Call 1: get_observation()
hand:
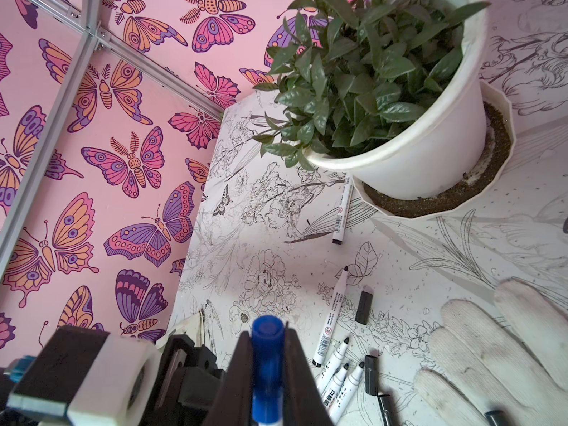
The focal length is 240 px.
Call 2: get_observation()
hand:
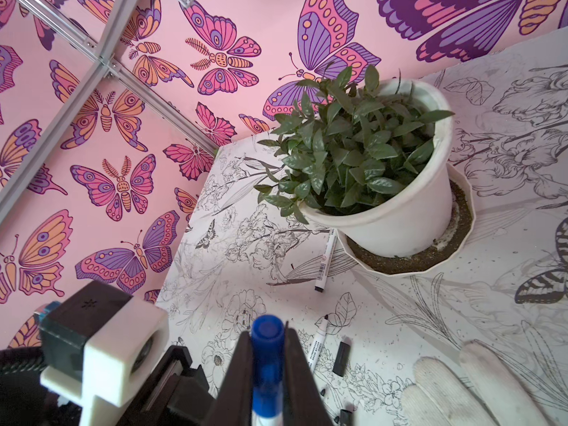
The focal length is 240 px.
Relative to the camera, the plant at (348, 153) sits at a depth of 205 mm.
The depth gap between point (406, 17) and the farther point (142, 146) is 327 mm.
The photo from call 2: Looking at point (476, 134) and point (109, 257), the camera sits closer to point (476, 134).
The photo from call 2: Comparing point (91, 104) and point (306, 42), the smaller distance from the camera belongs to point (306, 42).
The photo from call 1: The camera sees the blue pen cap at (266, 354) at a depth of 85 mm.
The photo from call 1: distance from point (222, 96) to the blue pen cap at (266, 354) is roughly 796 mm
